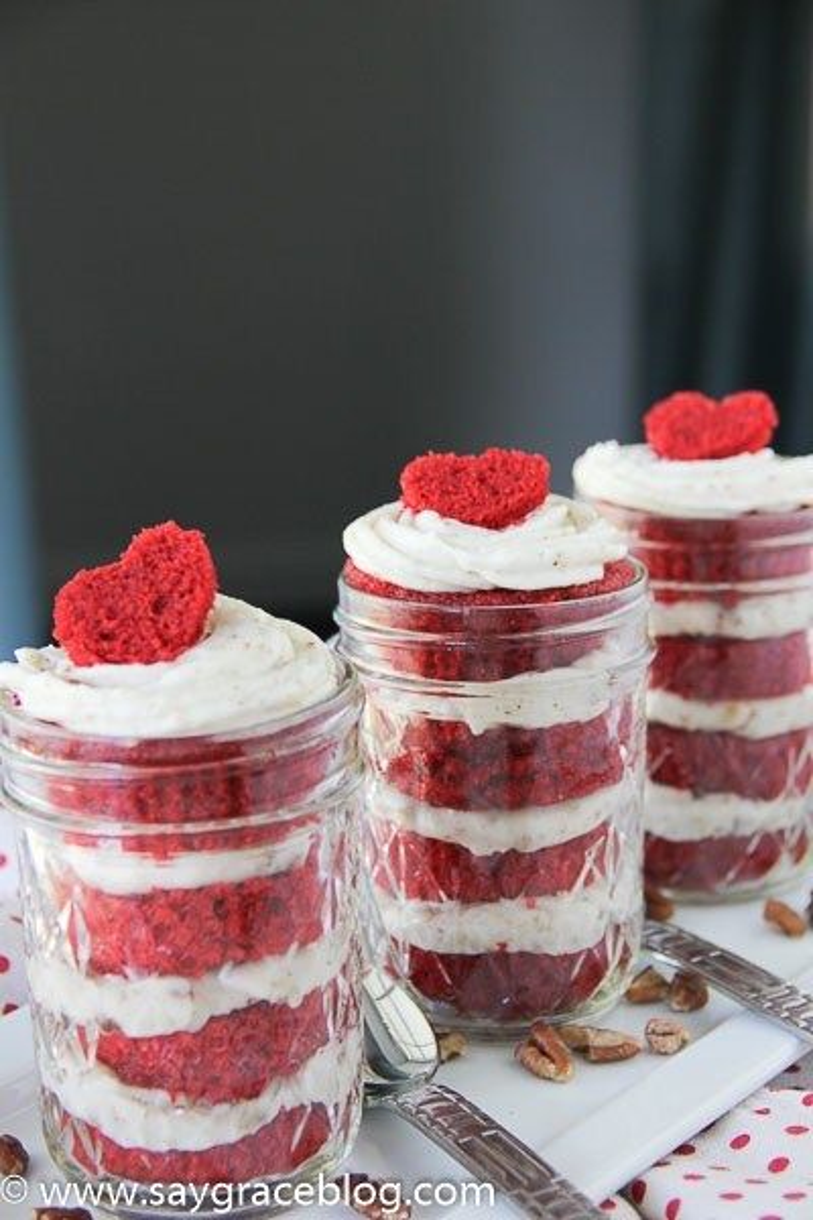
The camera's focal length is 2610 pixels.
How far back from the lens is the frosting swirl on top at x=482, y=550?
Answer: 57.3cm.
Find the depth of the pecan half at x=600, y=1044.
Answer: 57.7cm.
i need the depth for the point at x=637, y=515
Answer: 65.1cm.
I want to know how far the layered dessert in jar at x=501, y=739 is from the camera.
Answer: 57.2cm.
